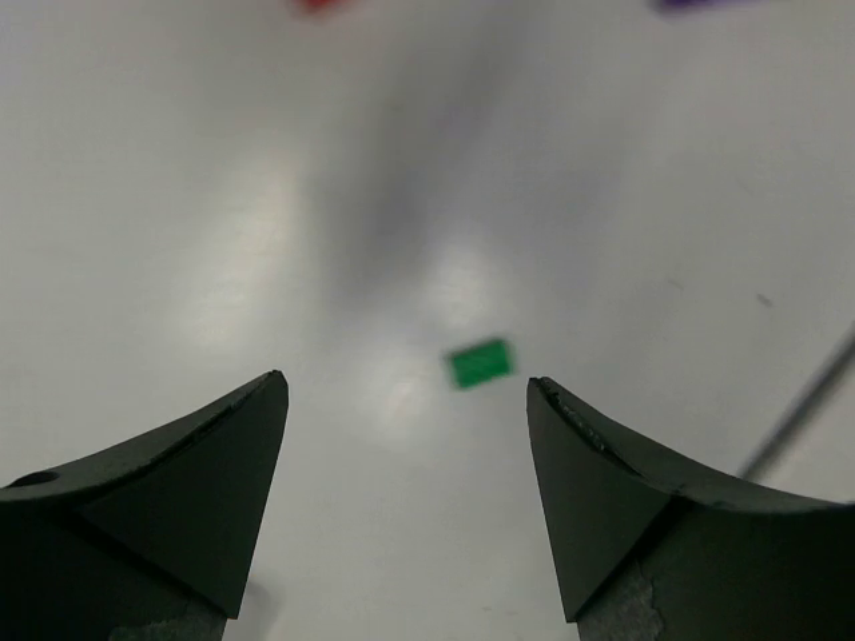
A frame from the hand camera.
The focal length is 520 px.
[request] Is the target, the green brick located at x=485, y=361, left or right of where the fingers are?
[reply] Right
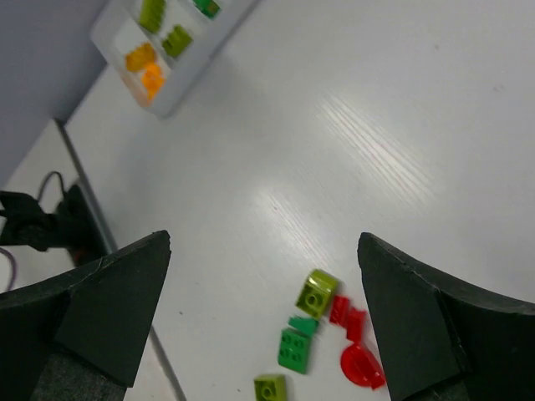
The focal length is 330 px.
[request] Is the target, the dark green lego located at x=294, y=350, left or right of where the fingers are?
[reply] Right
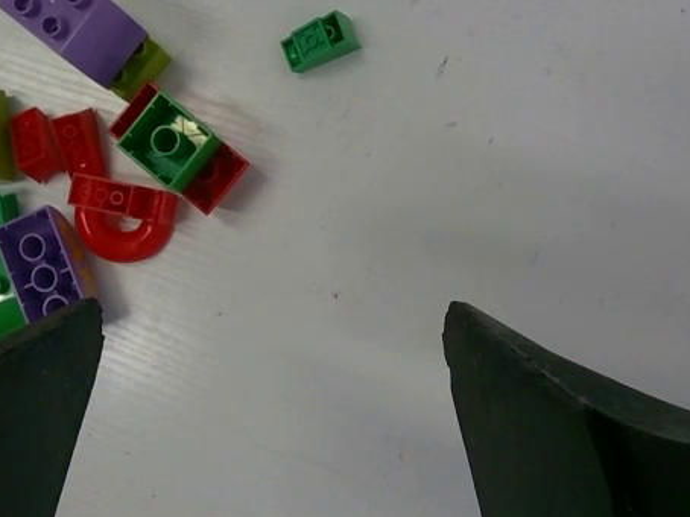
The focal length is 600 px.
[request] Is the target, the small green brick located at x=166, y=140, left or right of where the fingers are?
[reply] Left
